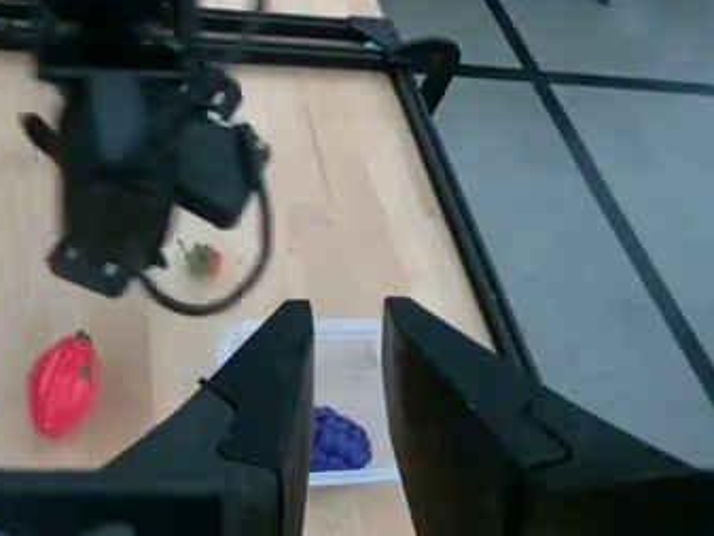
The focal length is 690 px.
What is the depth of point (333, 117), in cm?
76.1
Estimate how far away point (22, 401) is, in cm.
49.3
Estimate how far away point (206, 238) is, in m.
0.620
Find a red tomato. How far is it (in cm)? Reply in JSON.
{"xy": [66, 376], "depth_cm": 46.9}
